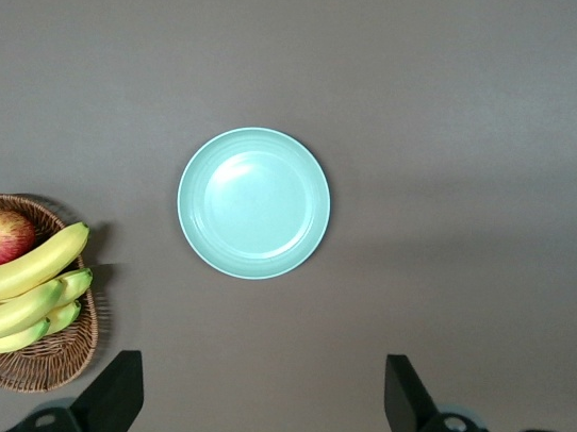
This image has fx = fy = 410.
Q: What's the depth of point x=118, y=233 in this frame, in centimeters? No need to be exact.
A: 57 centimeters
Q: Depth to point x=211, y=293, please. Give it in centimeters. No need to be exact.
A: 58 centimeters
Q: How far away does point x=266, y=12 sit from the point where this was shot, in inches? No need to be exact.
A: 21 inches
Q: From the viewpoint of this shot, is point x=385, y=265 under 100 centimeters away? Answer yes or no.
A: yes
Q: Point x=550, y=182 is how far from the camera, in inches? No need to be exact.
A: 22 inches
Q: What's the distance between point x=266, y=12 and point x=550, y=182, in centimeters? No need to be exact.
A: 44 centimeters
